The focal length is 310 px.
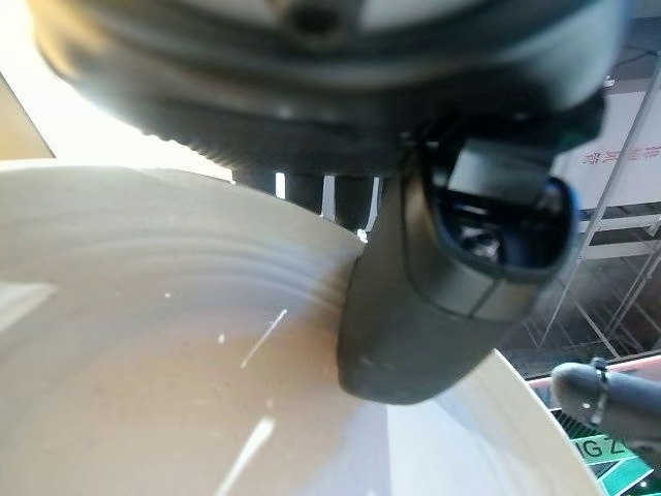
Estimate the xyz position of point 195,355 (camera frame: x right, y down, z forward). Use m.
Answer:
(-0.042, 0.028, 0.091)

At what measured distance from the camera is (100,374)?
84 mm

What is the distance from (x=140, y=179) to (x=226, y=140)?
0.024 metres

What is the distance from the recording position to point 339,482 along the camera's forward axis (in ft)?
0.306

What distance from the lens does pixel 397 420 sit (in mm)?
98

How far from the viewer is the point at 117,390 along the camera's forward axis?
0.086 m

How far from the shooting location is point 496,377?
0.097 metres

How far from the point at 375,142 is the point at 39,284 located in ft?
0.275

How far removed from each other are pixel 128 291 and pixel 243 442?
53 millimetres

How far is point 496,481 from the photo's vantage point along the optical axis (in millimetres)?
96

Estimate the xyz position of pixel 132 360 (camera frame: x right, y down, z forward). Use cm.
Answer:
(-5.8, 2.8, 8.7)

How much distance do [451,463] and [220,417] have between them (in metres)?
0.072

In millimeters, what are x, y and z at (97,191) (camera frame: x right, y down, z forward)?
(-55, -15, 71)

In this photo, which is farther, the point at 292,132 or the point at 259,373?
the point at 259,373

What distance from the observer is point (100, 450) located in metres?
0.082

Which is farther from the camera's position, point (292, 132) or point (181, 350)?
point (181, 350)

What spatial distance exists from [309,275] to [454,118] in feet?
0.169

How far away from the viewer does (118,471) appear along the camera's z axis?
0.082m

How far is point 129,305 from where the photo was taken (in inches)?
3.26

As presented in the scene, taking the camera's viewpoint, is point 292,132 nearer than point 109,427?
Yes

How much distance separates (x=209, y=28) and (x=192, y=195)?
1.49 inches
